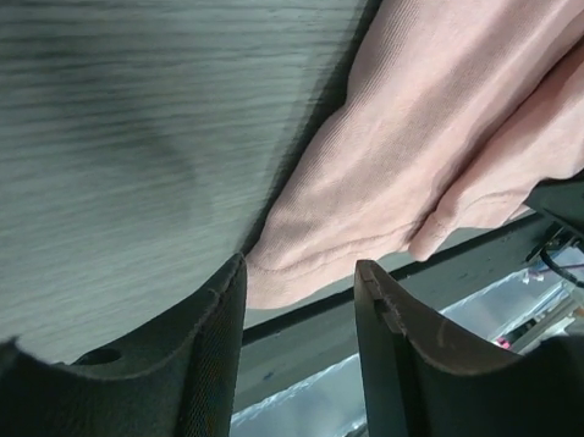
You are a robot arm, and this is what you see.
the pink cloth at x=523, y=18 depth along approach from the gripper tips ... 6.1 centimeters
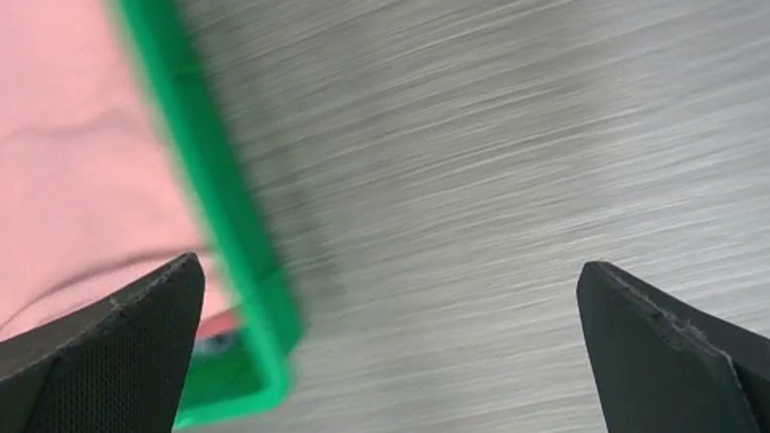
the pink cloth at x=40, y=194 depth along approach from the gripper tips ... 15.6 centimeters
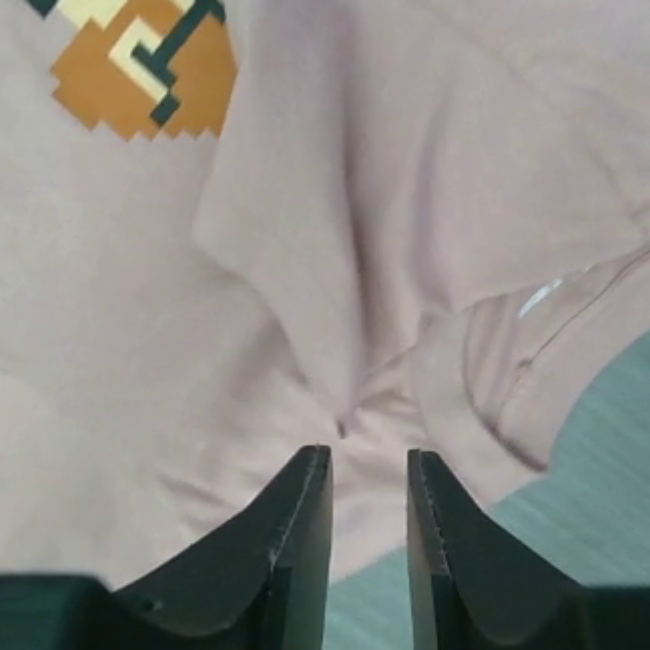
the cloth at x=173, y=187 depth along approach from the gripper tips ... 18.8 centimeters
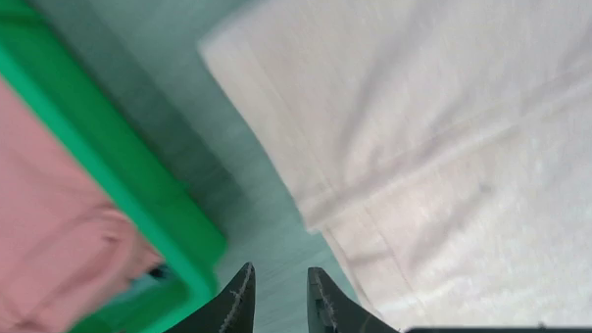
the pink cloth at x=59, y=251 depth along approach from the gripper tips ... 6.2 centimeters
